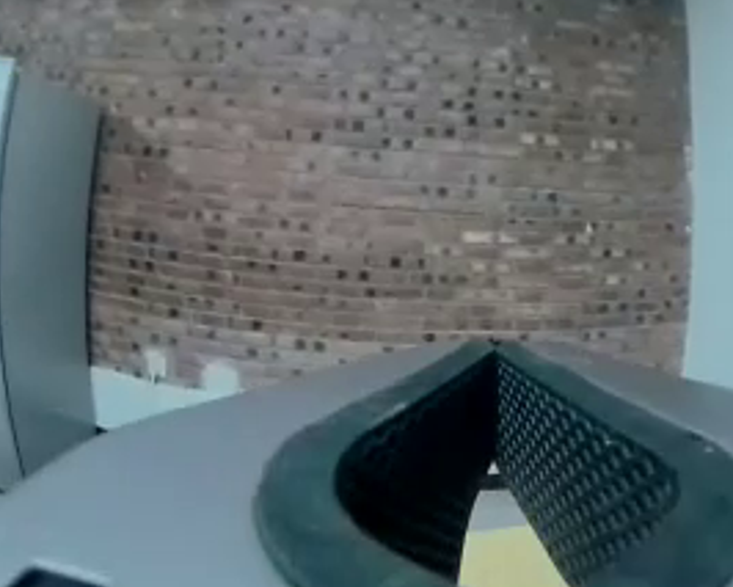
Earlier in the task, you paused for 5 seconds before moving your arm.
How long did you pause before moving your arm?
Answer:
5 seconds
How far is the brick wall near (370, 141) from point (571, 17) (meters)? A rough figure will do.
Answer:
about 1.0 meters
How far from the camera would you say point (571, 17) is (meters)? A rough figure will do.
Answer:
about 1.3 meters
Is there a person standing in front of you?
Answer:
No, nobody is visible
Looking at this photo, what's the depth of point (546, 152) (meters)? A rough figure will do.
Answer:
about 1.5 meters
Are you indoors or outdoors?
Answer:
Indoors
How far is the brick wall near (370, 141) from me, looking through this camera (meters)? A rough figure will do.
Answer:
about 1.5 meters
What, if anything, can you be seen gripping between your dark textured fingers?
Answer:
Nothing clearly gripped
